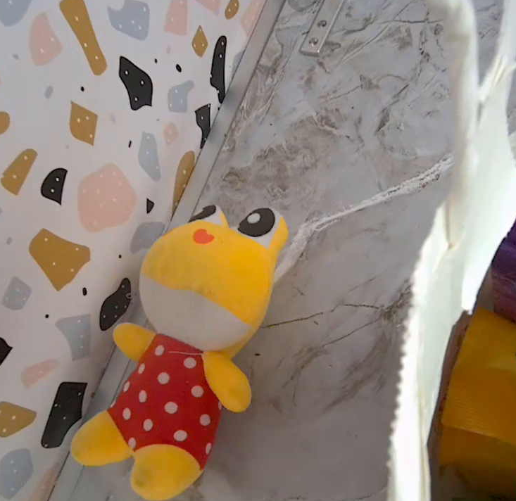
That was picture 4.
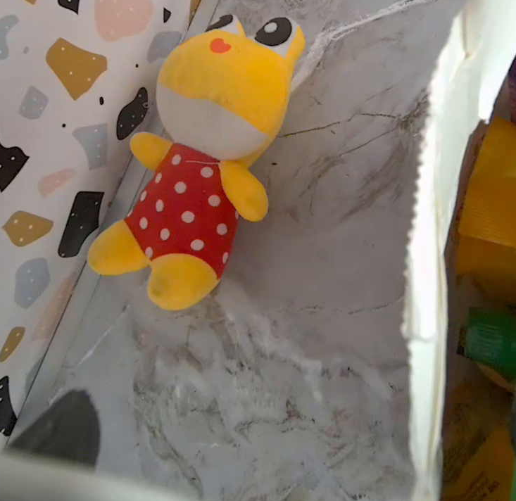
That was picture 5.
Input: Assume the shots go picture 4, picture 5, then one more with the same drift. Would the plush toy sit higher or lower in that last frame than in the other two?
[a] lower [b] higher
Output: b
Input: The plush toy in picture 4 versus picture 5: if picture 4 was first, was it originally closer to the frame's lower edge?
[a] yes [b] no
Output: a
